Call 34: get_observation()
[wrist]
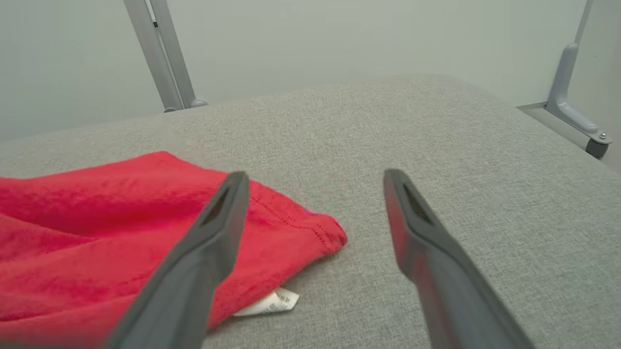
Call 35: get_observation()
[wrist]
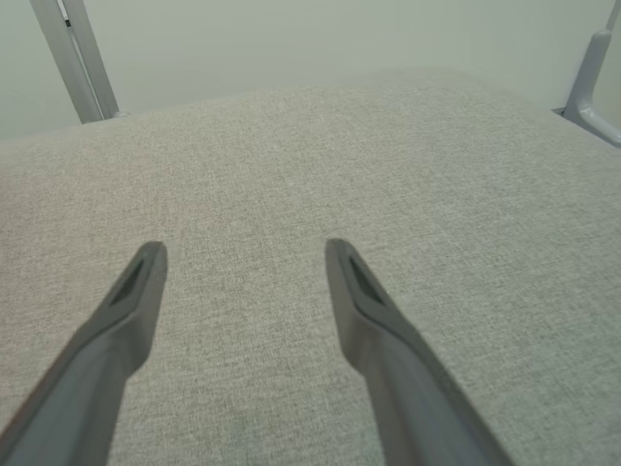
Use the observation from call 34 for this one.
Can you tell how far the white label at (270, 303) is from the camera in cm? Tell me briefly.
The white label at (270, 303) lies at roughly 19.2 cm from the camera.
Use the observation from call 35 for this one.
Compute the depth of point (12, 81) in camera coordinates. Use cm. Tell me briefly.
The depth of point (12, 81) is 56.2 cm.
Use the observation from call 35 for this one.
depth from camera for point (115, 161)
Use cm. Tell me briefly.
Point (115, 161) has a depth from the camera of 28.3 cm.
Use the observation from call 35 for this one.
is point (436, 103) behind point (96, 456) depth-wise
yes
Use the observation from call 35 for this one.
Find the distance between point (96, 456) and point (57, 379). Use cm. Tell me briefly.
A straight line from point (96, 456) to point (57, 379) would be 1.4 cm long.
